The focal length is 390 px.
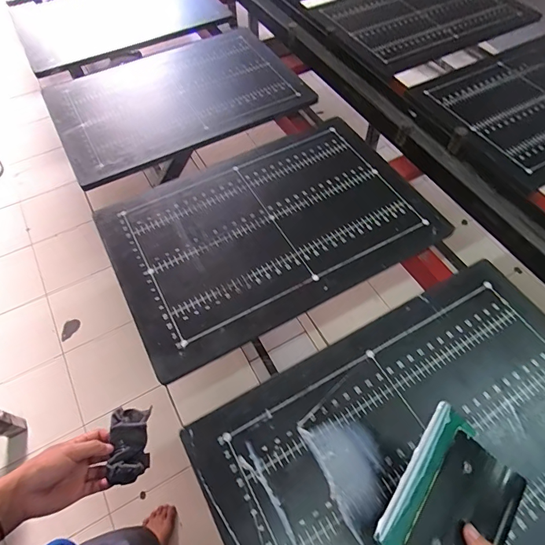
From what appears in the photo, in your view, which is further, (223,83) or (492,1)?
(492,1)

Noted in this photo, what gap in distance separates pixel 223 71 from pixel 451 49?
0.673 m

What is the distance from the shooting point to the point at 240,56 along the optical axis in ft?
3.606

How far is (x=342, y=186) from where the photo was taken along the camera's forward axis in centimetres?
82.2

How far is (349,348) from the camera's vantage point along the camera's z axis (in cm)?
62.4

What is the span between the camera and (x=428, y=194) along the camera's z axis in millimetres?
1892

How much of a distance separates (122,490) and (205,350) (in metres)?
1.022

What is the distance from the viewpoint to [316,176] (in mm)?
831

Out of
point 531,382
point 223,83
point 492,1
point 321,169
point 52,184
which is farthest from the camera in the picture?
point 52,184

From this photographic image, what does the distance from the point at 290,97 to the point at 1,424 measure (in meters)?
1.449

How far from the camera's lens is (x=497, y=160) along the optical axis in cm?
82.2

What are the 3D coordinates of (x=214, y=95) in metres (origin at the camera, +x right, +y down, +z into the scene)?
(-0.148, -0.455, 1.006)

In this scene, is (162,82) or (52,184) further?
(52,184)

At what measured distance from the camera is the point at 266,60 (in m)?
1.089

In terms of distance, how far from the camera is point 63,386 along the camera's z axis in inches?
66.50

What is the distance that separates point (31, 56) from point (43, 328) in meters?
1.257

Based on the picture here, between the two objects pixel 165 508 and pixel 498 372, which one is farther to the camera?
pixel 165 508

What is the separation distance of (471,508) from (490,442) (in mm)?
162

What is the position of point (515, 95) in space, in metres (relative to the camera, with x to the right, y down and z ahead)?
(0.618, -0.450, 0.992)

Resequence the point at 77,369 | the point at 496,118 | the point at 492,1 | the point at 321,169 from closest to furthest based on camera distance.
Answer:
1. the point at 321,169
2. the point at 496,118
3. the point at 492,1
4. the point at 77,369

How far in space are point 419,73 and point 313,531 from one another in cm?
111.3

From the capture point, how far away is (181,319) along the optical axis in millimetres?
666

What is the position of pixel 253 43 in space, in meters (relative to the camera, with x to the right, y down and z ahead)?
(-0.055, -0.654, 1.117)
